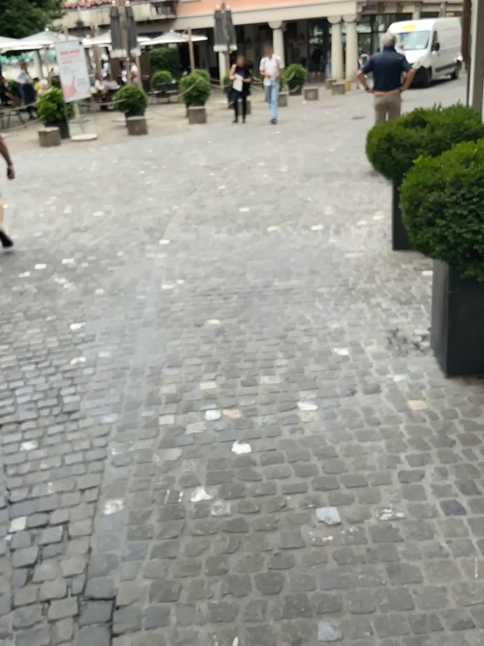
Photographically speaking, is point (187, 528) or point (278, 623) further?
point (187, 528)

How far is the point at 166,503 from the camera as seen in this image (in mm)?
2646

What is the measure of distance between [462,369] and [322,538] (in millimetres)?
1408

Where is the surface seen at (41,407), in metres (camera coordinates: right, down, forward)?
(-1.05, 0.44, 3.50)

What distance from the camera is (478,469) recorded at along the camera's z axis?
2678 millimetres

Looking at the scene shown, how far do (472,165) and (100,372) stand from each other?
226 centimetres

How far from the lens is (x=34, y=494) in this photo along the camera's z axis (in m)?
2.76

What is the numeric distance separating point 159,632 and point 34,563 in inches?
23.2

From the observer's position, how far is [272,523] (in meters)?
2.49

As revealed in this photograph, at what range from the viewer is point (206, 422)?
3.24 metres

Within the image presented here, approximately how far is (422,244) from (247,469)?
4.53 ft

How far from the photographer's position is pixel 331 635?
1975mm

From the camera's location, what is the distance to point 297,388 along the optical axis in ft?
11.5

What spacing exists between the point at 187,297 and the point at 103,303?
628 mm

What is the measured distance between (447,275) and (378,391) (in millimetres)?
664

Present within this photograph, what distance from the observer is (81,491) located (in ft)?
9.06

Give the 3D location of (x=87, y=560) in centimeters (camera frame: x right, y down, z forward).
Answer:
(-54, 83, 236)

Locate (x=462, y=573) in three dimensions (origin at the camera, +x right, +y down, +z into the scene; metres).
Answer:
(0.70, 0.79, 2.18)

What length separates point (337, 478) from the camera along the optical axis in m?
2.72
